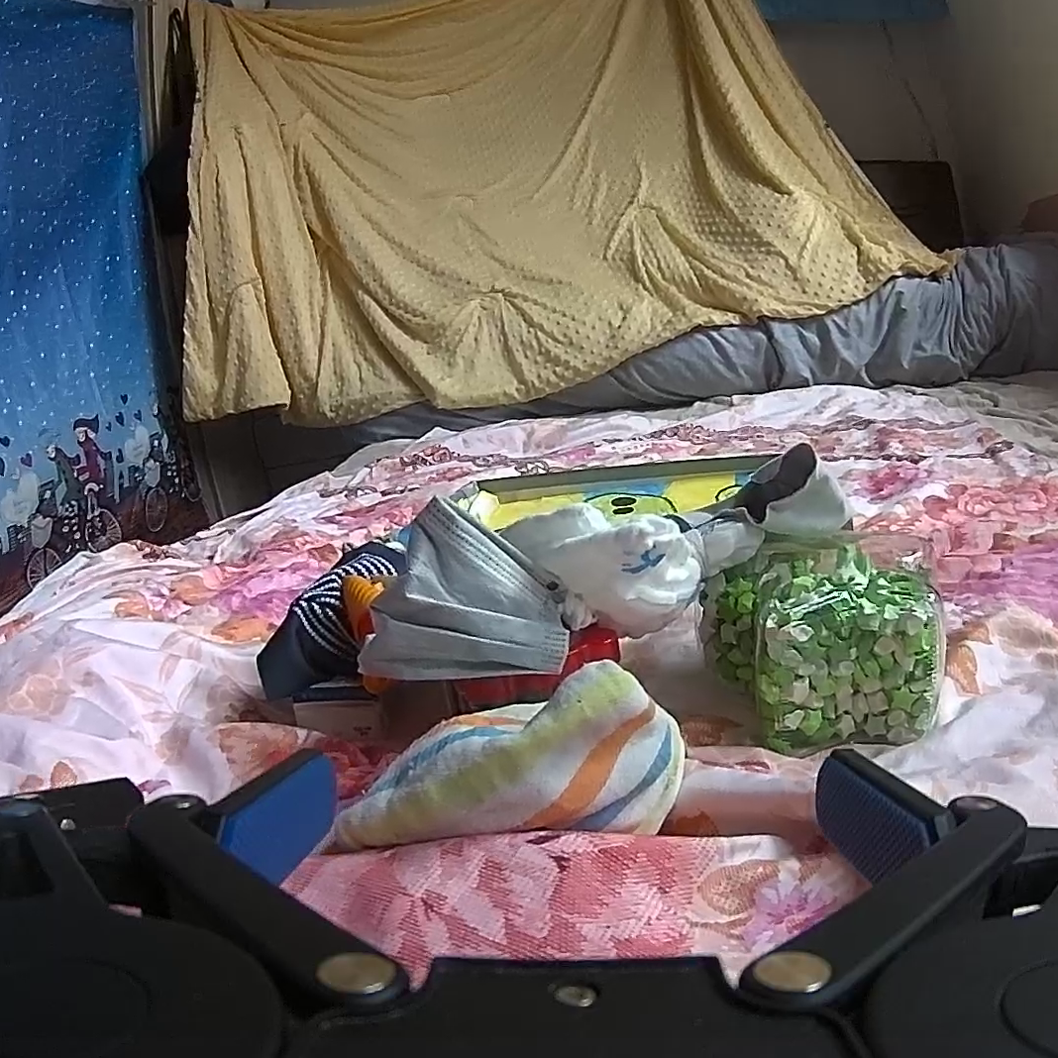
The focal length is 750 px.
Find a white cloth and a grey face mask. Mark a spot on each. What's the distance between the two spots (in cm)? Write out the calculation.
White cloth: at (635, 565), depth ≈ 30.5 cm
Grey face mask: at (467, 609), depth ≈ 28.0 cm
Offset across the image ≈ 6.8 cm
Depth offset = 30.5 − 28.0 = 2.5 cm
Distance = √(offset across the image² + depth offset²) = √(6.8² + 2.5²) = 7.2 cm
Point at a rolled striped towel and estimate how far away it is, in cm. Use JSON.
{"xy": [531, 768], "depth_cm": 21.3}
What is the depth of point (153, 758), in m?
0.313
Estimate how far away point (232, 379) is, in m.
1.400
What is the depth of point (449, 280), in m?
1.432
